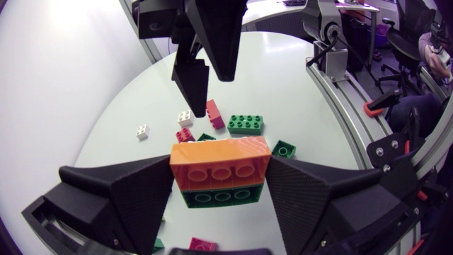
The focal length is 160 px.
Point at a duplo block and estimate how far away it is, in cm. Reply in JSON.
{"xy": [213, 112], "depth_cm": 32.8}
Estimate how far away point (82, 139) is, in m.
0.530
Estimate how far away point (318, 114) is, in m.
0.271
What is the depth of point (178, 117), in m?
0.372
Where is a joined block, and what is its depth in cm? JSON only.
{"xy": [222, 163], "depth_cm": 9.9}
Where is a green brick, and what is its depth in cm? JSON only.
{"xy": [244, 124], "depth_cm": 29.4}
